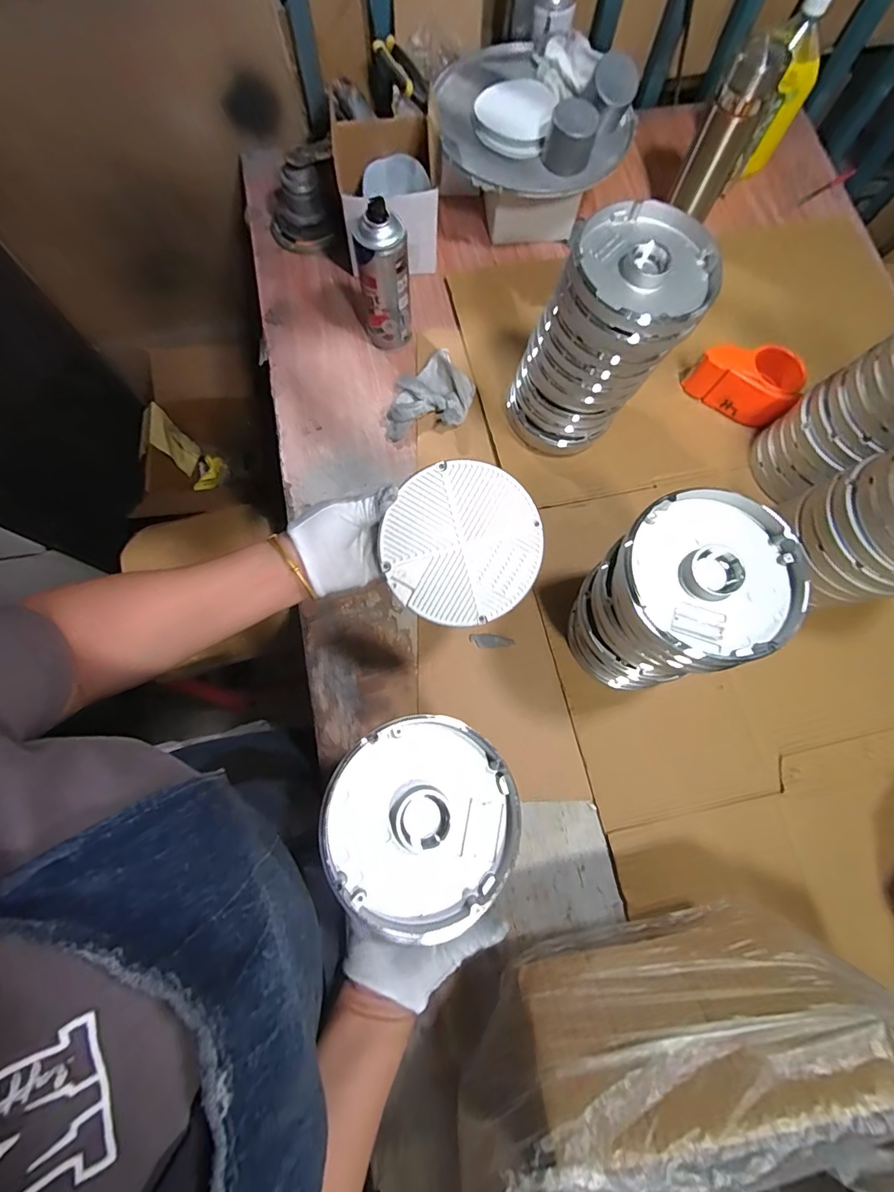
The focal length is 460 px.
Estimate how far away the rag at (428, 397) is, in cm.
64.5
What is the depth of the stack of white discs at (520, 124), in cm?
62.8
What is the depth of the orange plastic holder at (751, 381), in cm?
64.2
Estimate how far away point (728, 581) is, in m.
0.356
